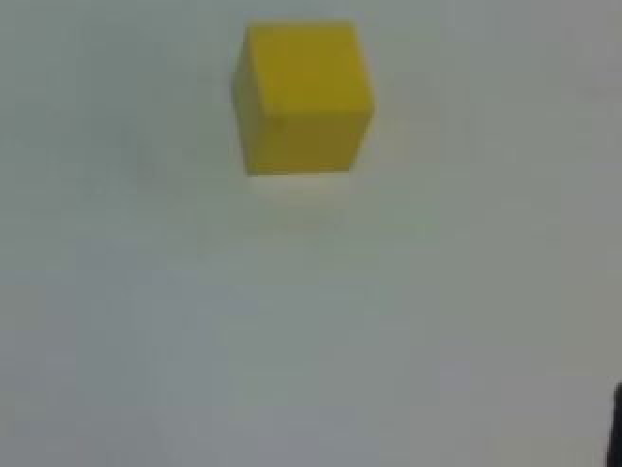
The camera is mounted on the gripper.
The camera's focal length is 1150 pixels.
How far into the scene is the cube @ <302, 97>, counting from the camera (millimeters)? 370
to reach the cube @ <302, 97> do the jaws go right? Yes.
